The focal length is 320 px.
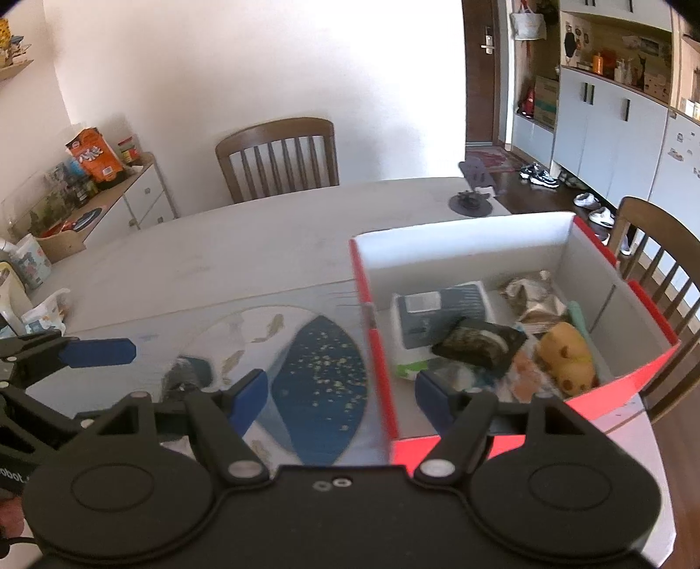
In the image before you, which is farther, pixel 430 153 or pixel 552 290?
pixel 430 153

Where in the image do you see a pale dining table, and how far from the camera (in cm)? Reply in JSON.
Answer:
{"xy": [228, 267], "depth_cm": 49.8}

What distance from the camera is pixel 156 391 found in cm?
34.0

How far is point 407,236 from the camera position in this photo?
0.32 metres

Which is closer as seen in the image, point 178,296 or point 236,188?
point 178,296

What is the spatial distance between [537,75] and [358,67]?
7.035 feet

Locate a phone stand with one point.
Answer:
(473, 196)

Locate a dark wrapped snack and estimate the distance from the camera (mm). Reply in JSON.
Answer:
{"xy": [476, 342], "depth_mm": 250}

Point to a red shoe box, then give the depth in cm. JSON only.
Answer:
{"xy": [613, 385], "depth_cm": 17.0}

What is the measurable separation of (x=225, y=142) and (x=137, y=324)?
2.912ft

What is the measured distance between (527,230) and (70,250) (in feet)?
3.33

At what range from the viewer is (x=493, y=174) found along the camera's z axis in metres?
2.25

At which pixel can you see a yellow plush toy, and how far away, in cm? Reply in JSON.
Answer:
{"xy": [564, 355], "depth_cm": 24.7}

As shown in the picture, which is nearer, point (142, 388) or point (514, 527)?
point (514, 527)

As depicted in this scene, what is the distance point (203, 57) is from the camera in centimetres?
85.5

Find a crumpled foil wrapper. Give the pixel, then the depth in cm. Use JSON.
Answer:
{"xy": [531, 295], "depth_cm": 31.2}

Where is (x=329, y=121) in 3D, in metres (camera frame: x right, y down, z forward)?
(-0.048, -0.637, 1.044)

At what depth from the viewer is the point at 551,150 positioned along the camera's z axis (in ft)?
6.58

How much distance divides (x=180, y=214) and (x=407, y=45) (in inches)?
46.59

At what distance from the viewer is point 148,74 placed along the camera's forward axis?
84.2cm

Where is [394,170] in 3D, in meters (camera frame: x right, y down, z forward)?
(0.217, -0.541, 1.281)

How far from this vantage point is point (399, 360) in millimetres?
292

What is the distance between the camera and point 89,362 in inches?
6.54
